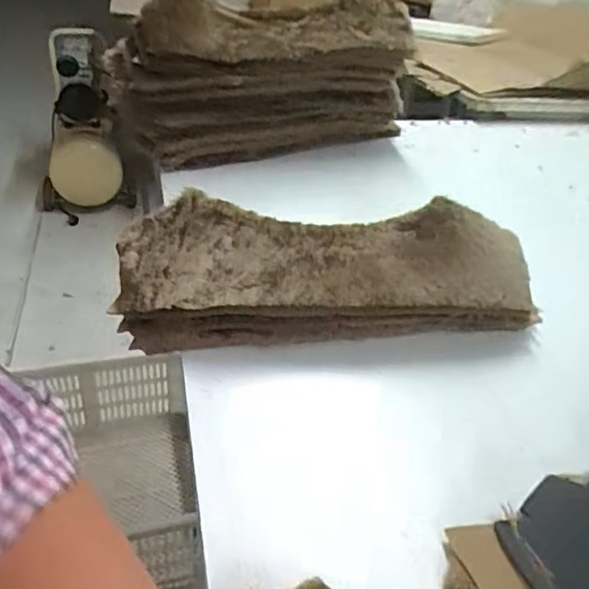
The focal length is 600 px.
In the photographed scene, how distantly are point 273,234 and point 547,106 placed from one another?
2.320 ft

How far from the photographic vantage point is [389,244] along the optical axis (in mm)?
533

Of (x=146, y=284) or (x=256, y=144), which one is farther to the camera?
(x=256, y=144)

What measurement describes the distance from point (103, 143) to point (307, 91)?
1.338 metres

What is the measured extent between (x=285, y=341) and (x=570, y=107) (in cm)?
79.5

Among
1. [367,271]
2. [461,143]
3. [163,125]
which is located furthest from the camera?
[461,143]

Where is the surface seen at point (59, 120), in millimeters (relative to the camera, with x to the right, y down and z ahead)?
(-760, -565, 1925)

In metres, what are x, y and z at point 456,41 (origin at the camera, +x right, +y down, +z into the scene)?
(0.376, -0.586, 1.401)

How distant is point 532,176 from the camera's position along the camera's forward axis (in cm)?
83.1

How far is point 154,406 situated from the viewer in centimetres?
132.6

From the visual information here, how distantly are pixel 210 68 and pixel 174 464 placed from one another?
0.899 metres

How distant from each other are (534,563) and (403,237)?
29.2cm

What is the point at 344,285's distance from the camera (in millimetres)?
489

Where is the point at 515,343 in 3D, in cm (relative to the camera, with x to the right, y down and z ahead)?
(19.0, 4.2, 52.5)

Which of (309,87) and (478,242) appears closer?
(478,242)

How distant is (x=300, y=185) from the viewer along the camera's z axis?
2.651 ft

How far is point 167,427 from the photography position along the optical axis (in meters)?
1.326

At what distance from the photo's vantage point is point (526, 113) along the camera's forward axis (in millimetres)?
1014

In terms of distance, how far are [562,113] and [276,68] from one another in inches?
22.28

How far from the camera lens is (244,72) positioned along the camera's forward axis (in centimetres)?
70.1

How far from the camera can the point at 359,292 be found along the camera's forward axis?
488mm

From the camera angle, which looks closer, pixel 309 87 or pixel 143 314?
pixel 143 314

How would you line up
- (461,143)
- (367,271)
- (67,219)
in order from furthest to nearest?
1. (67,219)
2. (461,143)
3. (367,271)
